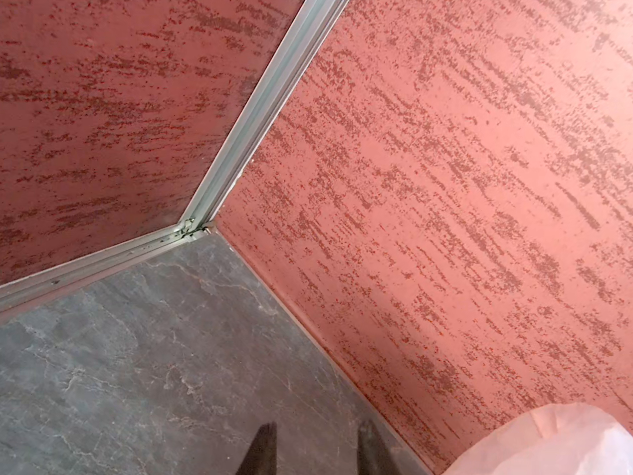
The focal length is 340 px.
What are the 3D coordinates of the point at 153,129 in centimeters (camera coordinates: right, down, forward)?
(-17.7, -10.9, 37.0)

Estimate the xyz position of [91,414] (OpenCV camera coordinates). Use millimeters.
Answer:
(-204, 150, 300)

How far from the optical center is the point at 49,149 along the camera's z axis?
0.946 feet

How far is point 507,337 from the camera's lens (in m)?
0.439

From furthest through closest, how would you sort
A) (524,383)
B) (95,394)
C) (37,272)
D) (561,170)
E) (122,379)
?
(524,383) > (37,272) > (561,170) > (122,379) > (95,394)

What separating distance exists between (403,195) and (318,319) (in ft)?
0.788

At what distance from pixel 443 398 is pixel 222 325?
1.128ft

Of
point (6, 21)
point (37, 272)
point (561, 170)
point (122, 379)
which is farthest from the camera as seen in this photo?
point (37, 272)

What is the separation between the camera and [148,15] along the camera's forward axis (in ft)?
0.885

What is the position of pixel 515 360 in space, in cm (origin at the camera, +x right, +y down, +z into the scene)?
(26.5, 15.3, 44.2)

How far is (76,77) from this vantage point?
26.1 centimetres

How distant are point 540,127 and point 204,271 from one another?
0.454 meters

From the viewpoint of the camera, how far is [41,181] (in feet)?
1.002

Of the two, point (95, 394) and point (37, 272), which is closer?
point (95, 394)

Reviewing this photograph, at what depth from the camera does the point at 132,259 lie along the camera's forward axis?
1.421 feet

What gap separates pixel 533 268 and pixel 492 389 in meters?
0.177

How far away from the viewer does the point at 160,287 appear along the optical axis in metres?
0.428

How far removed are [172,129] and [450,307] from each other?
1.356 feet

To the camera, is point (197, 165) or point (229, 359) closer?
point (229, 359)

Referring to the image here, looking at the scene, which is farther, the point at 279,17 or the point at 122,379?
the point at 279,17

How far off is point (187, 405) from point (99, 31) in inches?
12.93

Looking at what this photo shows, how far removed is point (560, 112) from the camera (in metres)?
0.357

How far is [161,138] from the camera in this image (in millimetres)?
392
